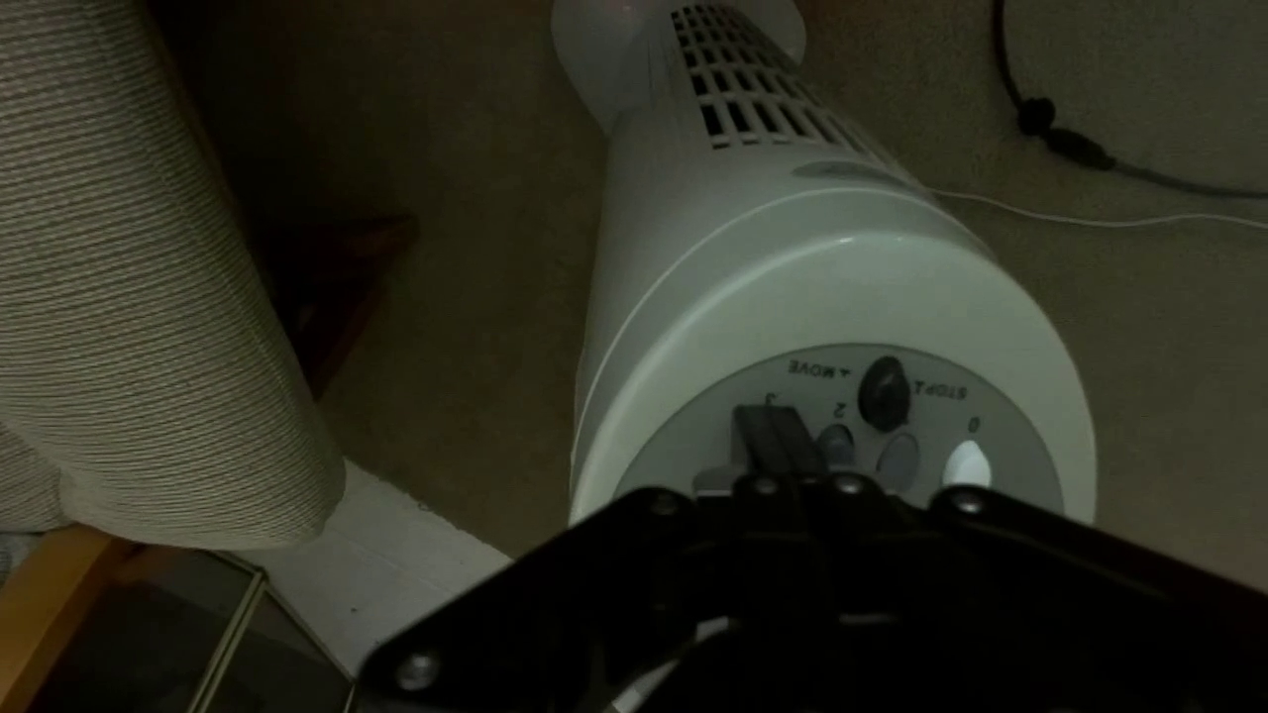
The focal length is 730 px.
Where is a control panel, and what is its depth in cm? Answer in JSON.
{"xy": [837, 389], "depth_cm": 17.6}
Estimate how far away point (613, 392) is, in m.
0.182
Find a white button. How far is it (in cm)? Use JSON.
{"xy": [967, 465], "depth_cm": 18.4}
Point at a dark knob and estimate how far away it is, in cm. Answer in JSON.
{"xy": [885, 395], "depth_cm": 17.4}
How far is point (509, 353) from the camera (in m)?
1.017
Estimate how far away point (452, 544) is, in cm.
119.1
